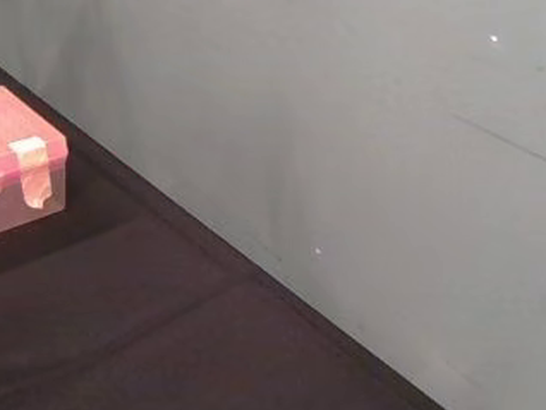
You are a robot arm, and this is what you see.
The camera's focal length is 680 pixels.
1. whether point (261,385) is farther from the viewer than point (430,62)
no
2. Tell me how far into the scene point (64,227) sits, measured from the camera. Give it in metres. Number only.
0.43
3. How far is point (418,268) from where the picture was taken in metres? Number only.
0.81
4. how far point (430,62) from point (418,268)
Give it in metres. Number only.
0.24
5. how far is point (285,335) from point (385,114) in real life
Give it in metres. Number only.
0.43
